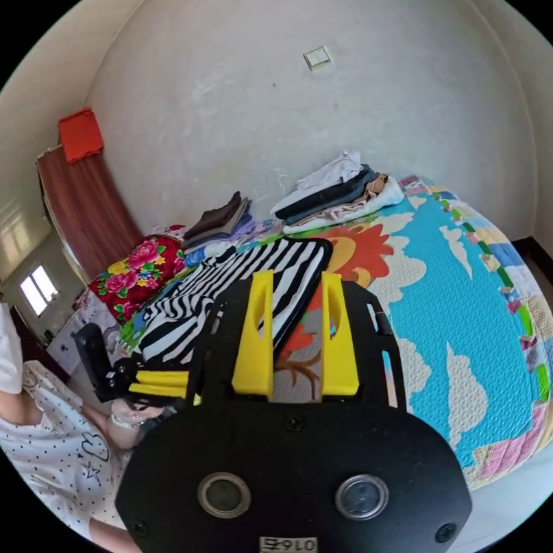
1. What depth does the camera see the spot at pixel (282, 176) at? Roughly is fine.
1232mm.
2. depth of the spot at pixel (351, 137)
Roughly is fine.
918mm.
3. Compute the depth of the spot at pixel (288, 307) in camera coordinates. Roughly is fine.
469mm.
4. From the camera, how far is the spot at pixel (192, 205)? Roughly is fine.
1658mm.
